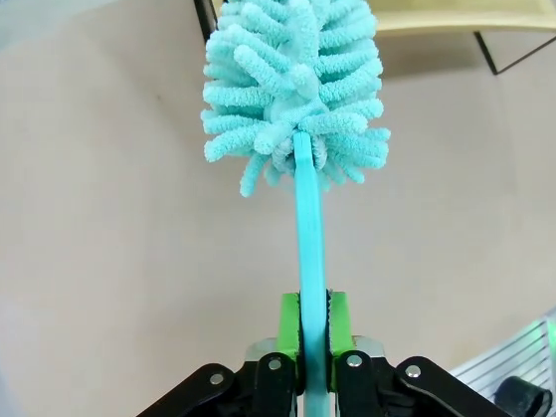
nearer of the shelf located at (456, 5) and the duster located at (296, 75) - The duster.
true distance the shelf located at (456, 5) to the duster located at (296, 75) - 26.6 cm.
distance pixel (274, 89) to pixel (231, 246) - 29.1 cm.
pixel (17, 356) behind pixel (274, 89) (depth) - 23.1 cm.
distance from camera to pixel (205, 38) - 40.3 cm.
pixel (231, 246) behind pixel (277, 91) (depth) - 27.5 cm.
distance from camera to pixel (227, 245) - 38.8 cm.
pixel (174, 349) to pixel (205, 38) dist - 36.8 cm.
